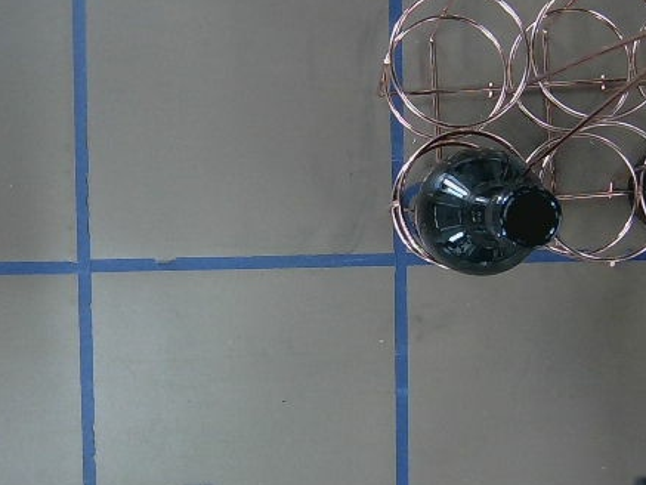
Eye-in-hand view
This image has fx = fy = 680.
The surface at 472,83 is how far from the camera? Roughly is fine. Reply in plain English. Answer: I'd say 52 centimetres.
What depth does the camera see the surface at 173,247 at? Roughly is fine. Reply in plain English. Answer: Somewhere near 54 centimetres.
What's the depth to the surface at 624,292? Roughly is fine. Reply in plain English. Answer: The surface at 624,292 sits about 52 centimetres away.
Let me check the distance from the surface at 577,299 to the surface at 472,83. Roughly is fine. Reply in plain English. Answer: Roughly 19 centimetres in a straight line.
Say how far the surface at 624,292 is from the surface at 14,124. Roughly is fine. Reply in plain English. Answer: I'd say 49 centimetres.
Please compute the straight-line distance between the surface at 173,247 and the surface at 191,391. Roughly is fine. Reply in plain English. Answer: The distance is about 11 centimetres.
